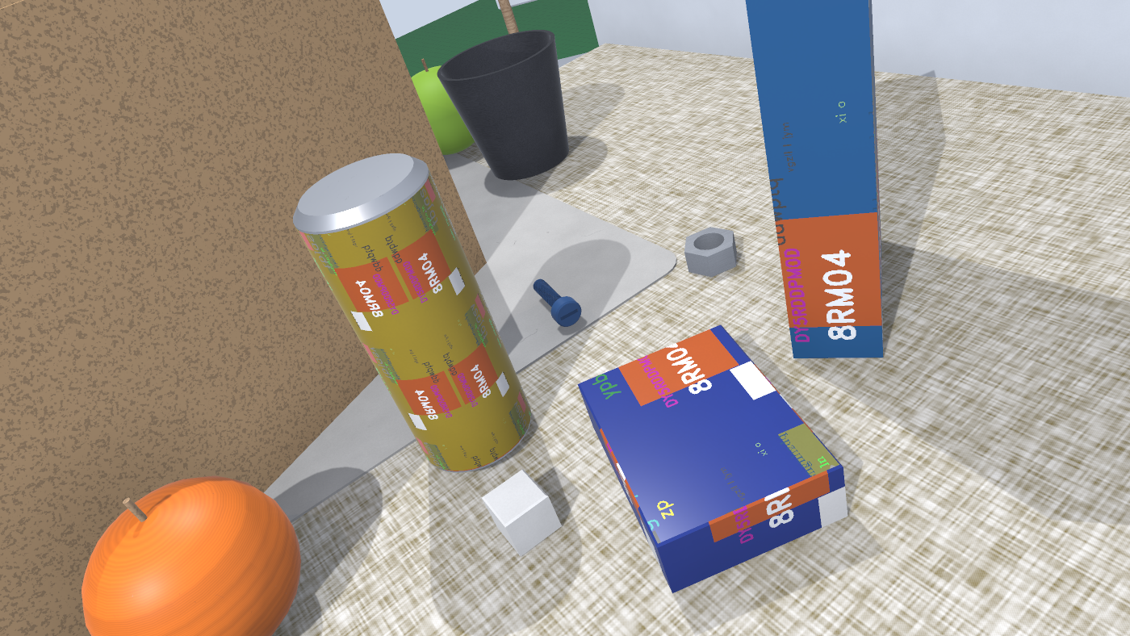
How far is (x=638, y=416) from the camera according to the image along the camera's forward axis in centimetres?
29.0

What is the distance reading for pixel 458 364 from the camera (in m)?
0.293

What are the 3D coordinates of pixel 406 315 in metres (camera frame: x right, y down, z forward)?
(-0.059, -0.001, 0.275)

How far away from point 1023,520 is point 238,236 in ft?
1.070

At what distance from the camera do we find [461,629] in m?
0.269

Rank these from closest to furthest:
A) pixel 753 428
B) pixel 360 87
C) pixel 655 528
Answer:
pixel 655 528 → pixel 753 428 → pixel 360 87

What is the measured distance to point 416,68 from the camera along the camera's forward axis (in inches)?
165.23

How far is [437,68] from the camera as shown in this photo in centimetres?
61.5

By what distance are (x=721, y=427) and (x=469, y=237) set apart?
0.238 metres

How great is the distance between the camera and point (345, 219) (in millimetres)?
252

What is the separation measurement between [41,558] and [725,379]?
27.0 cm

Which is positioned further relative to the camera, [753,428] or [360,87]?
[360,87]

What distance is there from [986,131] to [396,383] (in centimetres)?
37.0

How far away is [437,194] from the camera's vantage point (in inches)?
10.89

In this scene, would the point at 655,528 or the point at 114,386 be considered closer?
the point at 655,528

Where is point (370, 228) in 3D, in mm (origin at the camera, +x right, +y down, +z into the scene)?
(-67, -31, 254)

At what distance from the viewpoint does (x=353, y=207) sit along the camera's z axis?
253mm
